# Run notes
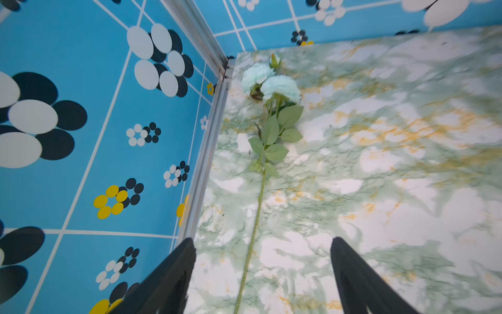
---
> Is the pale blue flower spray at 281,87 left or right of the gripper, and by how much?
Probably 1.5 inches to the right.
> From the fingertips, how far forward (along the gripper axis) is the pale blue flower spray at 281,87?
Roughly 10.1 inches.
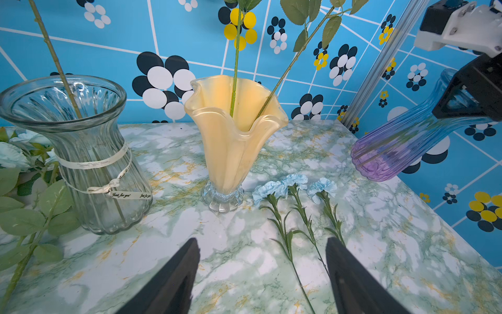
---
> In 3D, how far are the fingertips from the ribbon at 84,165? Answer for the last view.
The gap is 9.4 inches.
